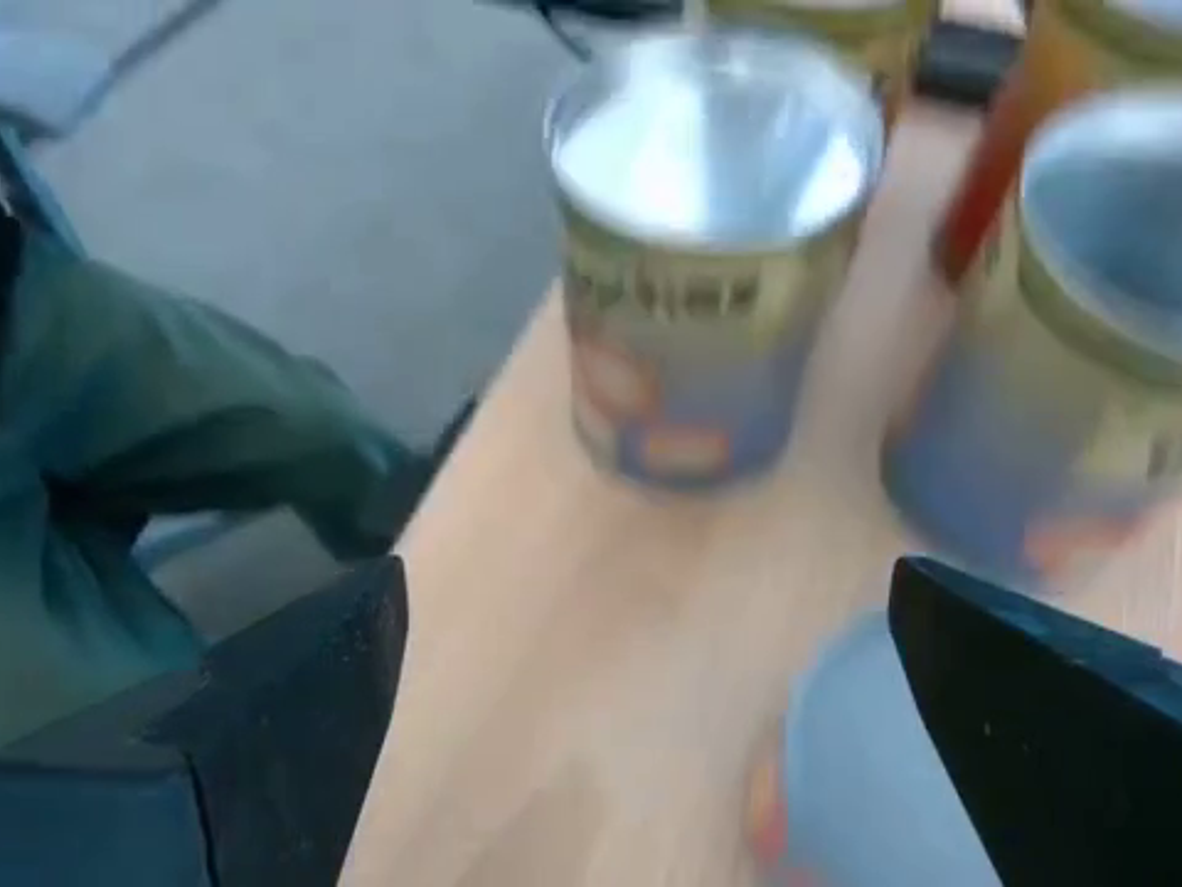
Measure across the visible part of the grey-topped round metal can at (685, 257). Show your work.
Real size ≈ 6.0 cm
Opposite edges: (565, 257), (850, 257)
Size in pixels = 850 - 565 = 285 px
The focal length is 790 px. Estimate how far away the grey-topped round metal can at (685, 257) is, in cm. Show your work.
Depth = focal length · real size / size in pixels = 790 · 6.0 / 285 = 16.6 cm
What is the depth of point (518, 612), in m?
0.21
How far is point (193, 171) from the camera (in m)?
1.75
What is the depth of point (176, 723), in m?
0.06
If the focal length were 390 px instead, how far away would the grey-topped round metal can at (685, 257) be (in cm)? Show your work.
Depth = focal length · real size / size in pixels = 390 · 6.0 / 285 = 8.2 cm
